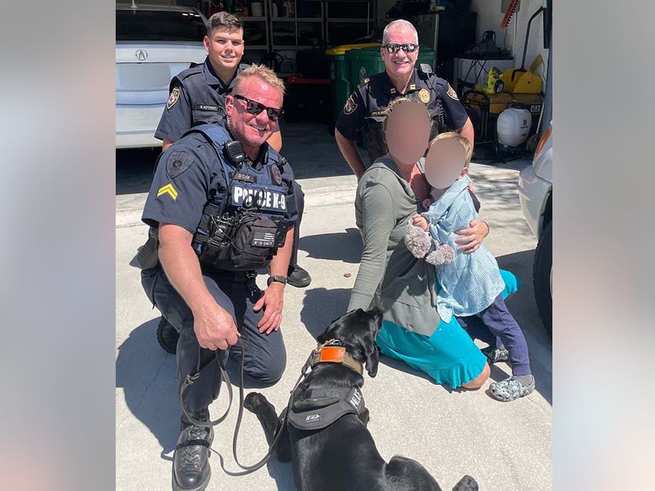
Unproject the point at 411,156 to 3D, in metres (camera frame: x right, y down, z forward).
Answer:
(0.40, -0.42, 2.55)

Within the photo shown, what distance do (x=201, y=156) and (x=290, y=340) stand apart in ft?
4.20

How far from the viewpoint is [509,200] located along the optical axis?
17.1 ft

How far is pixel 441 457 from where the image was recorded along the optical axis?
7.04ft

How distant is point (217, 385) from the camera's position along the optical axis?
2.28 metres

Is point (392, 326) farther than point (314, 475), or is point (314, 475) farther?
point (392, 326)

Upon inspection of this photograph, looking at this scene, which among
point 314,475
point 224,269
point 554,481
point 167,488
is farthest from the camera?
point 224,269

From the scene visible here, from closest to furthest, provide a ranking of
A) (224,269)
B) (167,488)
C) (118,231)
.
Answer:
(167,488)
(224,269)
(118,231)

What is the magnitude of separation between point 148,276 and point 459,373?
149 cm

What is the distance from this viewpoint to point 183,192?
2.10 meters

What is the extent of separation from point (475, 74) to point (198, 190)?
6496 millimetres

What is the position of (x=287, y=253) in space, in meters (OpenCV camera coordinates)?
(-0.20, 0.04, 2.64)

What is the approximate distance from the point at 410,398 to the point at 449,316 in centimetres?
42

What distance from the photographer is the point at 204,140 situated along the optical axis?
226 cm

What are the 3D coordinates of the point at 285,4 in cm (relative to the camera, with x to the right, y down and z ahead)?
(-91, -524, 1175)

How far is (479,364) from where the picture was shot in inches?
99.0

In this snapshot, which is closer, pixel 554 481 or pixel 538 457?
pixel 554 481

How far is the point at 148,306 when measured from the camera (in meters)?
3.40

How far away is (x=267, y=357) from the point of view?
2.54 metres

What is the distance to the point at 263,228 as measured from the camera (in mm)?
2257

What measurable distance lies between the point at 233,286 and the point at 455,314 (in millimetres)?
1055

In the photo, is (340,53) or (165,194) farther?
(340,53)

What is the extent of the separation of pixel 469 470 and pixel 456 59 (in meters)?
7.22
